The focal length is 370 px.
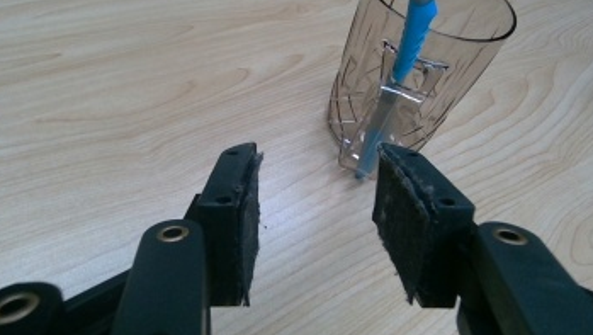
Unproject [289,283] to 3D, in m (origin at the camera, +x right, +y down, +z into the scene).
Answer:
(-0.004, 0.058, 0.188)

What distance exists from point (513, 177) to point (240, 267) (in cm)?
24.6

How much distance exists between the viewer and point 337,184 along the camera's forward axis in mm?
229

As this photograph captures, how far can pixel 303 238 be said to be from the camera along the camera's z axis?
0.668ft

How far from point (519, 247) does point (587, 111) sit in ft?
1.117

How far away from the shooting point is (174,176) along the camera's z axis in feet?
0.687

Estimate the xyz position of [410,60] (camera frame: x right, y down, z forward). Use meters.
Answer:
(0.049, -0.047, 0.160)

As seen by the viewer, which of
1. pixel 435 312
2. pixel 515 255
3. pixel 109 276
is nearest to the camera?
pixel 515 255

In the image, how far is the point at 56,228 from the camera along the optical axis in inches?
7.05

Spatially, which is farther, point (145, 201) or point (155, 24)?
point (155, 24)

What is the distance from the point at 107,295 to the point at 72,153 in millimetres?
173

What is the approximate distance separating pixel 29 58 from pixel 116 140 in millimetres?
95

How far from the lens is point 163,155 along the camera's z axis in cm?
21.6

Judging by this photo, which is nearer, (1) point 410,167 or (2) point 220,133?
(1) point 410,167

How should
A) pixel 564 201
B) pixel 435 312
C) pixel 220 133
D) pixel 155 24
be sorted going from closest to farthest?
pixel 435 312
pixel 220 133
pixel 564 201
pixel 155 24

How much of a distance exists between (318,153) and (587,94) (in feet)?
0.906

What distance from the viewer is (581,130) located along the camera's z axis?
12.13 inches

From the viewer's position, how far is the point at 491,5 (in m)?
0.200

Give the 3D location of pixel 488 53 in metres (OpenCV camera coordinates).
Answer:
(0.090, -0.053, 0.173)

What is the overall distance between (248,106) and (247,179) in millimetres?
173

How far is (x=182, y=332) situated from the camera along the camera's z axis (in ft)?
0.159

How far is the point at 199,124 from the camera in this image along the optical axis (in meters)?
0.235

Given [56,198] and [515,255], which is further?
[56,198]
